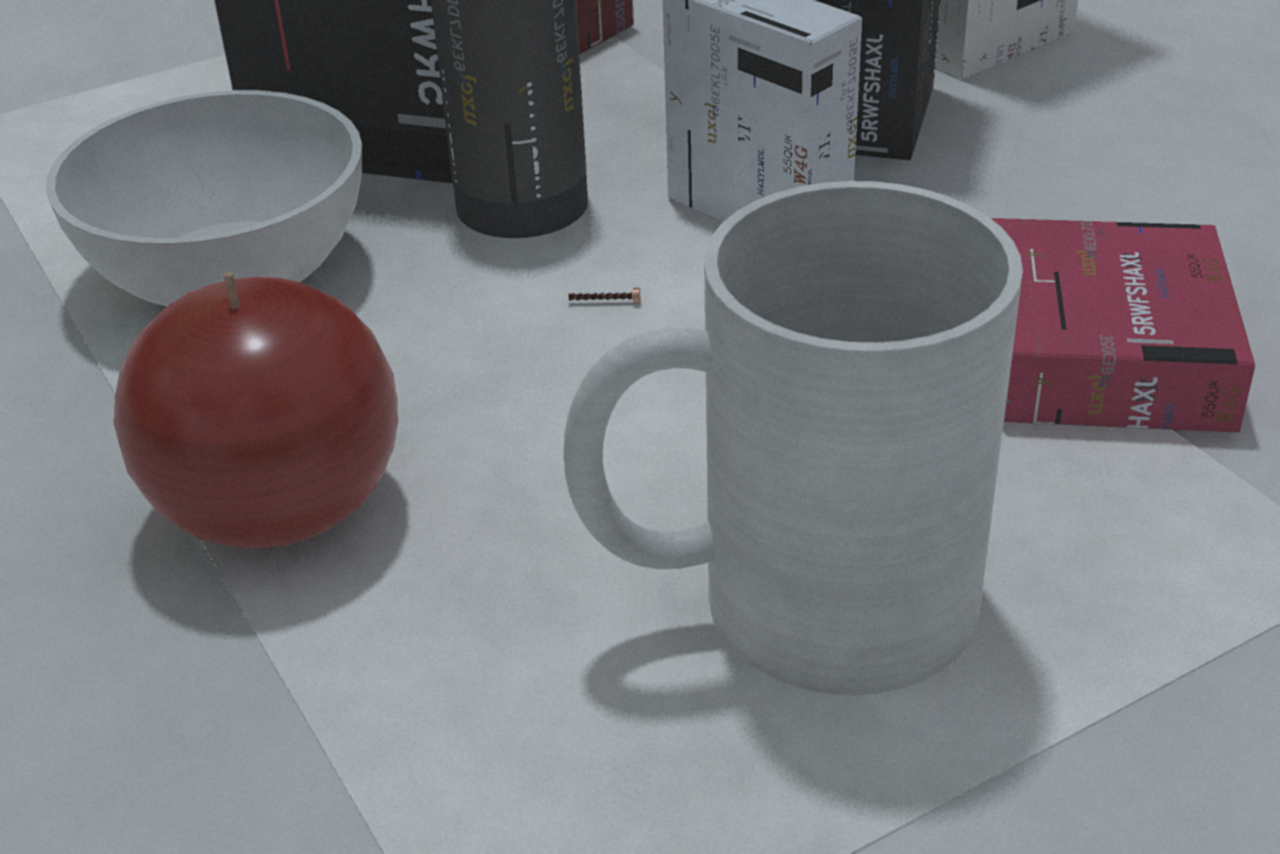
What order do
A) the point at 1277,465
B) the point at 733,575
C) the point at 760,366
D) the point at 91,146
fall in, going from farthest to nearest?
the point at 91,146, the point at 1277,465, the point at 733,575, the point at 760,366

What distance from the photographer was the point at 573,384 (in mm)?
538

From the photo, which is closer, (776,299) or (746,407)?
(746,407)

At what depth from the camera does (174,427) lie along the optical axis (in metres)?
0.436

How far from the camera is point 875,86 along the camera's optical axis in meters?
0.630

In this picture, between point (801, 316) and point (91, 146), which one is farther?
point (91, 146)

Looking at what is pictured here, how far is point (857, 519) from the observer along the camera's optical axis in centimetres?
39.1

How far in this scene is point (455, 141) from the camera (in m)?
0.598

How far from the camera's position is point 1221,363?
1.611 feet

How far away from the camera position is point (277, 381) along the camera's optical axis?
17.18 inches

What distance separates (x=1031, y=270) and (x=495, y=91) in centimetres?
19.1

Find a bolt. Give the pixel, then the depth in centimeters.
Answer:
(606, 296), 57.2 centimeters

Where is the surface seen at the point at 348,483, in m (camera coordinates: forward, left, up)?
(0.454, 0.079, -0.015)

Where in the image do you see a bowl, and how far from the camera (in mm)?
(208,191), 618 mm

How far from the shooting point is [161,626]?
457mm

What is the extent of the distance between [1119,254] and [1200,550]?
0.116 meters

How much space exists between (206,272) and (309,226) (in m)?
0.036

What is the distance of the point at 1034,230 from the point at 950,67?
172 mm

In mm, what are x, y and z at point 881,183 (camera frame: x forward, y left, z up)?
(418, -61, 61)
